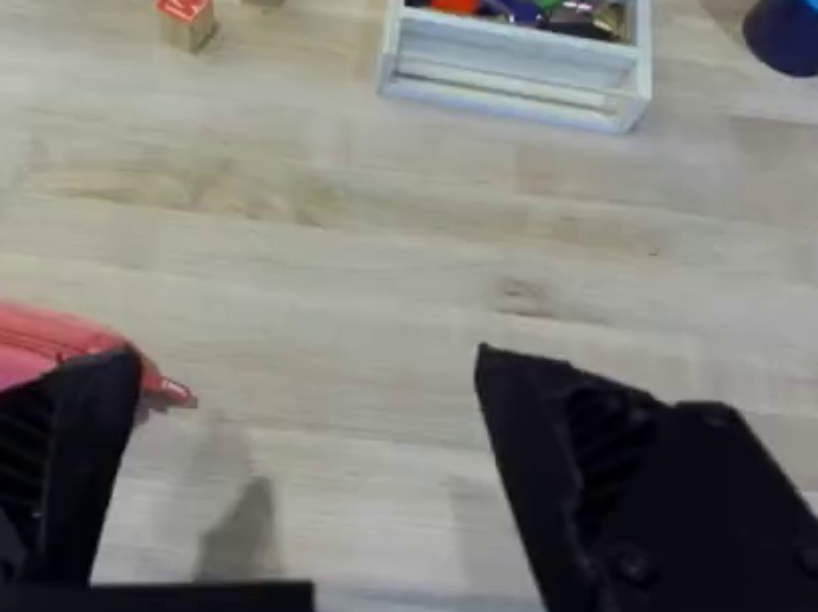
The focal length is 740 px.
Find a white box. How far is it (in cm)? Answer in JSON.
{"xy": [462, 61], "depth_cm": 52.8}
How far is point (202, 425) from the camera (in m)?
0.43
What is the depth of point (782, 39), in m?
0.54
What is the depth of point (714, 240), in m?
0.50
